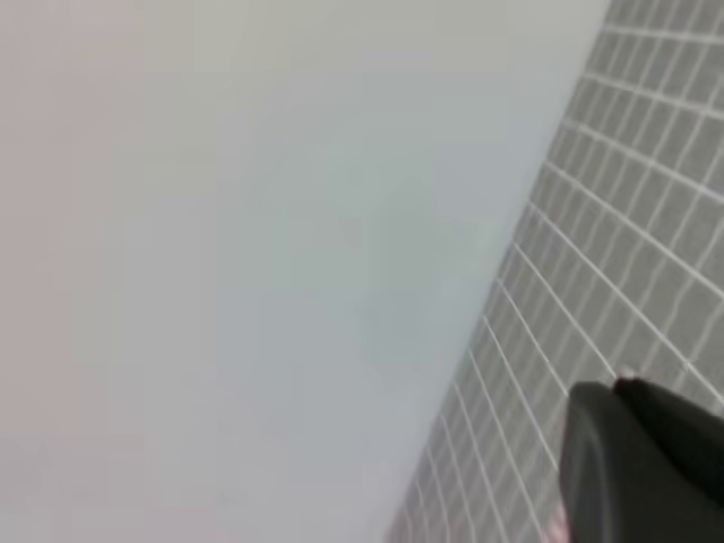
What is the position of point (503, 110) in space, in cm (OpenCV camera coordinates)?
(12.1, -14.2, 54.2)

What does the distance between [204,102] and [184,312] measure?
178 mm

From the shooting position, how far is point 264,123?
52.2 cm

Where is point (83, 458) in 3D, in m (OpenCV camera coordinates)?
(-0.246, 0.154, 0.640)

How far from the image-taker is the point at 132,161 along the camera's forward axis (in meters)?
0.523

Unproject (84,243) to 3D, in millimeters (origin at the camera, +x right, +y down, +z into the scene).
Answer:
(-210, -38, 547)

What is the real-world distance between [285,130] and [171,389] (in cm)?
25.6

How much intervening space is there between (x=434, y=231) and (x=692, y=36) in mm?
235

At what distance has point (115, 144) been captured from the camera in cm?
51.5

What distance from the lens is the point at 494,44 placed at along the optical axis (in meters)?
0.518

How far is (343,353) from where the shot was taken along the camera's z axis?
2.050 ft

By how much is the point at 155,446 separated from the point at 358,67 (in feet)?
1.265

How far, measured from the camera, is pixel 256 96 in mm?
512

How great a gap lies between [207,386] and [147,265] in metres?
0.128

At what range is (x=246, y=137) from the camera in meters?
0.525

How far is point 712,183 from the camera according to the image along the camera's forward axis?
0.374 meters

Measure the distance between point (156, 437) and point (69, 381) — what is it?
9.4cm

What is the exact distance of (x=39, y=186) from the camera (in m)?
0.522
